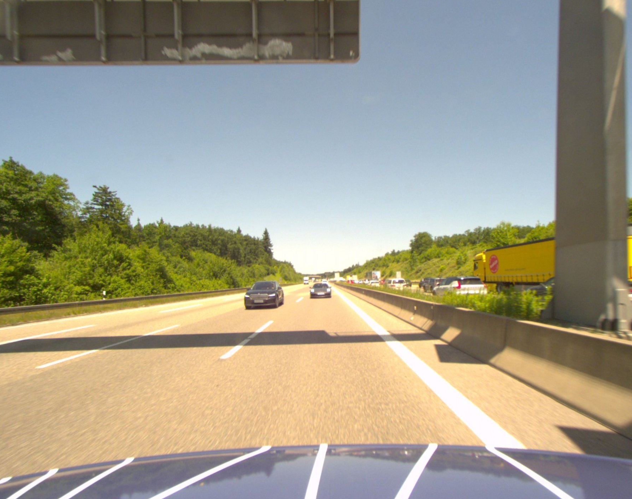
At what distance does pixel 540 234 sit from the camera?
45114 mm

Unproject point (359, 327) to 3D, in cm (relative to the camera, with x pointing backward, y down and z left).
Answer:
(-1056, 264, -147)

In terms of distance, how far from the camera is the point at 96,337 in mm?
10805

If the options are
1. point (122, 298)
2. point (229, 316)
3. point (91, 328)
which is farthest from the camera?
point (122, 298)

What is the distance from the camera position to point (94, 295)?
1018 inches

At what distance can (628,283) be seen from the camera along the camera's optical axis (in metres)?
4.07

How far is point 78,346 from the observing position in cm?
918

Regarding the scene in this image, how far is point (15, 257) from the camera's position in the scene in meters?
20.0

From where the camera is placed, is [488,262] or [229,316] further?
[488,262]

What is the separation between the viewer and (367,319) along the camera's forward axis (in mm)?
12480

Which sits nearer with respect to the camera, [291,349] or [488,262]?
[291,349]

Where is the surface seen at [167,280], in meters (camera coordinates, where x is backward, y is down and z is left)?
(-36.81, 3.65, 16.78)

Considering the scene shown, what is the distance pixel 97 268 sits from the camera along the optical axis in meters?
27.4

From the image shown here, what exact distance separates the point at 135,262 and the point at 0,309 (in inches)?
601

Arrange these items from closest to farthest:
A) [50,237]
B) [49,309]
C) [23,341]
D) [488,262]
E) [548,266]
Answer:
1. [23,341]
2. [49,309]
3. [548,266]
4. [488,262]
5. [50,237]

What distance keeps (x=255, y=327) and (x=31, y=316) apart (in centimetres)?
1298

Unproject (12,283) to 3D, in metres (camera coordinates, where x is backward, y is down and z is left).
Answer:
(-20.05, 2.16, 18.42)

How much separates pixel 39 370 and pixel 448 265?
246 ft

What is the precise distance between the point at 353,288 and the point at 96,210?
70.6 meters

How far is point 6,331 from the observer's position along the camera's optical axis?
13.1 metres

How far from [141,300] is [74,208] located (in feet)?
205

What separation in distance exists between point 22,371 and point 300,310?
1192 centimetres

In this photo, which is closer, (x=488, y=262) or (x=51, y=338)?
(x=51, y=338)
